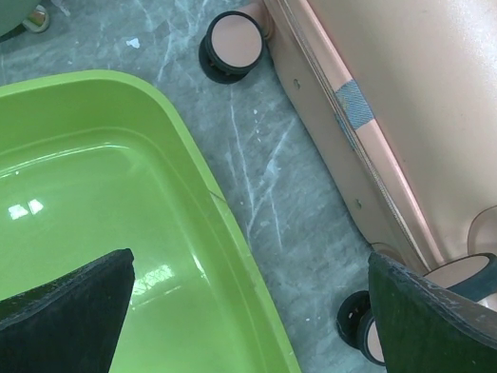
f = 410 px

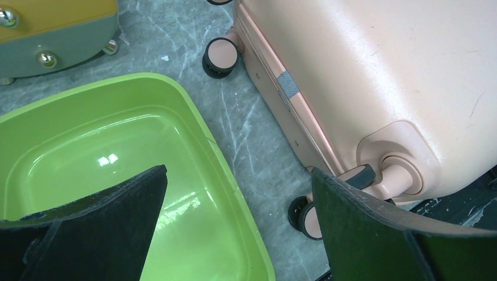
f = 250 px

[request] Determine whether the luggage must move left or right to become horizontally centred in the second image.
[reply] right
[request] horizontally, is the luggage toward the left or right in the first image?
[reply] right
